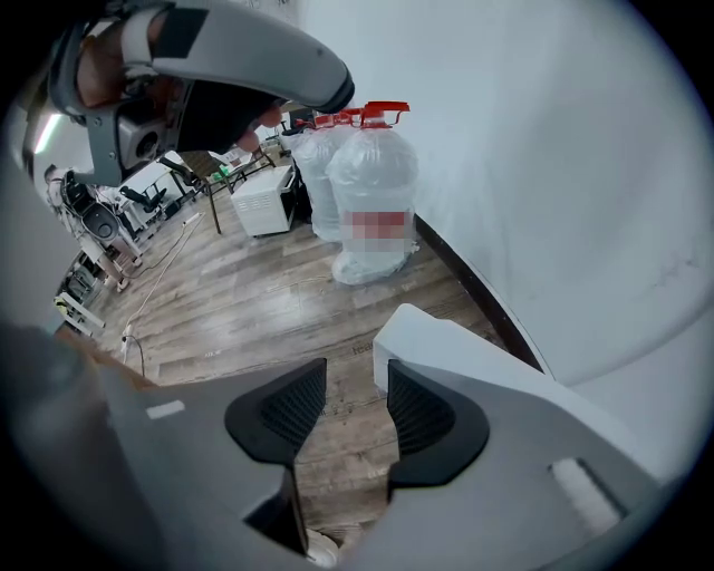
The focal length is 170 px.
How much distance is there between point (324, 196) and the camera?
0.607m

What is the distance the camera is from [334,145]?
1.549 ft

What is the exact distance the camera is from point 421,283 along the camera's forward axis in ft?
1.924

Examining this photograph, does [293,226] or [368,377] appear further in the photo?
[293,226]

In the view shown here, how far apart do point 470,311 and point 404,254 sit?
30.7 cm

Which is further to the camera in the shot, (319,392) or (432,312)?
(432,312)

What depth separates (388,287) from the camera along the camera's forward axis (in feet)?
1.948

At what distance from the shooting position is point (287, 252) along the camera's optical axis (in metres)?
0.785

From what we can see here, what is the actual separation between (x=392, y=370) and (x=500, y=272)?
48.6 cm

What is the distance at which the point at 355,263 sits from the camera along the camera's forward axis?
0.618 metres

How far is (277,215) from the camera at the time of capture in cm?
80.0

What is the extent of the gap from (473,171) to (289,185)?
793 mm

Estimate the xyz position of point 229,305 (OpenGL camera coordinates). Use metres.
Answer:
(-0.541, -0.115, -0.626)

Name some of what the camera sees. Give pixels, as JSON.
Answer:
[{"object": "white panel", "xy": [446, 358]}]

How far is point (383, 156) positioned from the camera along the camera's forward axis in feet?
1.149

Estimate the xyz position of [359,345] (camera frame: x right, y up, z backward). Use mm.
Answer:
(15, -197, -478)

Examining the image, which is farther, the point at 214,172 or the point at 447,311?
the point at 214,172

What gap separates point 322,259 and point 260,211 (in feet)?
1.401
